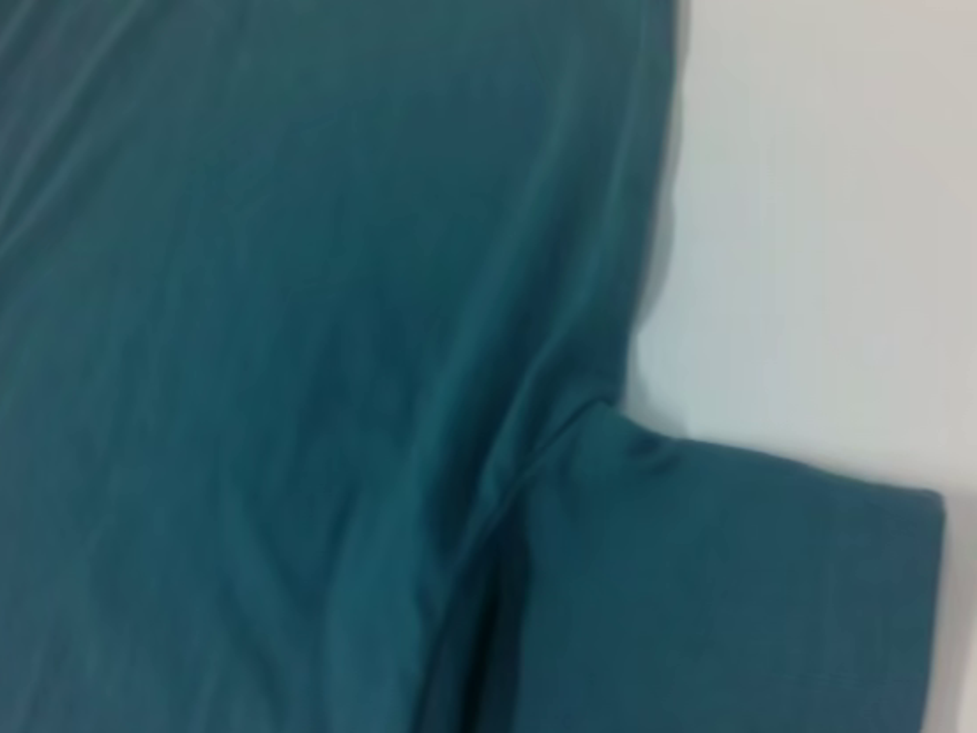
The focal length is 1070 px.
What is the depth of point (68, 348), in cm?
35.0
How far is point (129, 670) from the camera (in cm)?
27.4
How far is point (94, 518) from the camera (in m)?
0.306
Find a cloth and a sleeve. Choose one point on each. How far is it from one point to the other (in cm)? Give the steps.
Cloth: pixel (264, 525), depth ≈ 27.7 cm
Sleeve: pixel (707, 670), depth ≈ 20.9 cm
Offset across the image ≈ 9.9 cm
Depth offset = 27.7 - 20.9 = 6.8 cm
Total distance = sqrt(offset across the image^2 + depth offset^2) = sqrt(9.9^2 + 6.8^2) = 12.0 cm
